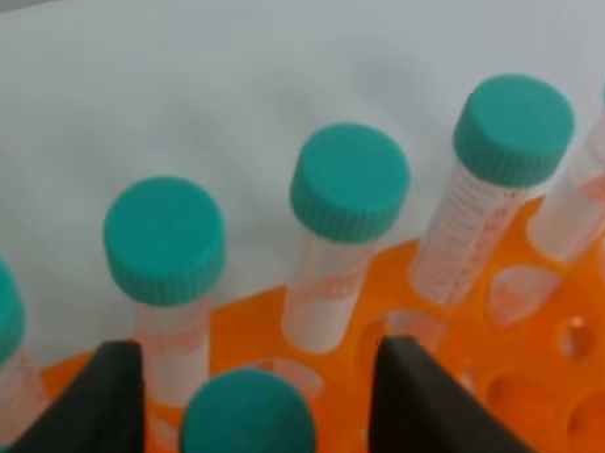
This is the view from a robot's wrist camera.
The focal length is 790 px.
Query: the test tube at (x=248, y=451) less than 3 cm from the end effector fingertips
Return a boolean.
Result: true
